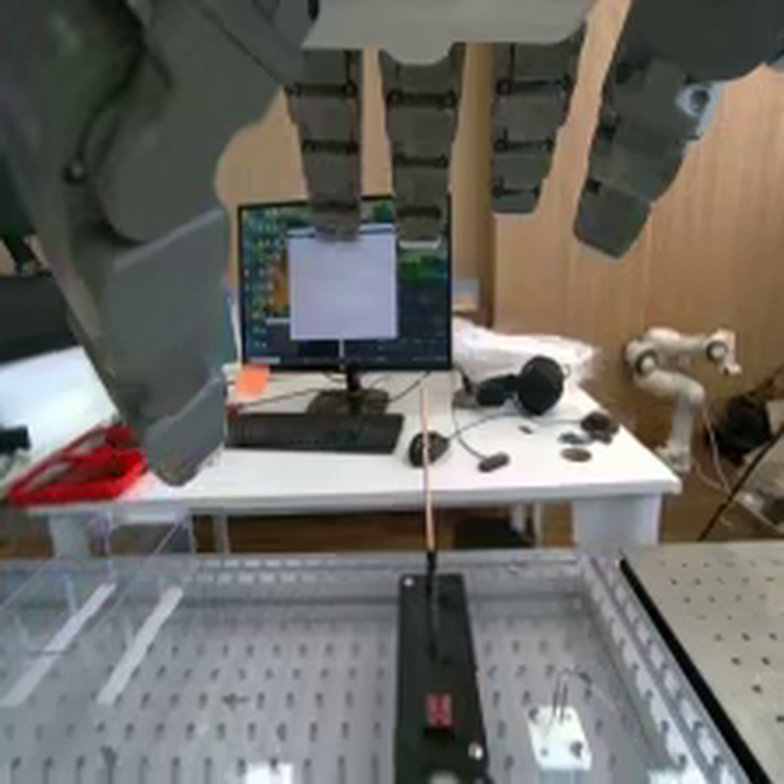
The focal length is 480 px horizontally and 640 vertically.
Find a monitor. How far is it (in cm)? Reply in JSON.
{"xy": [309, 299], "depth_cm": 120.4}
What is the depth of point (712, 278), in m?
2.760
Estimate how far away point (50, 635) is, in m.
0.474
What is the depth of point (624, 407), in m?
2.791
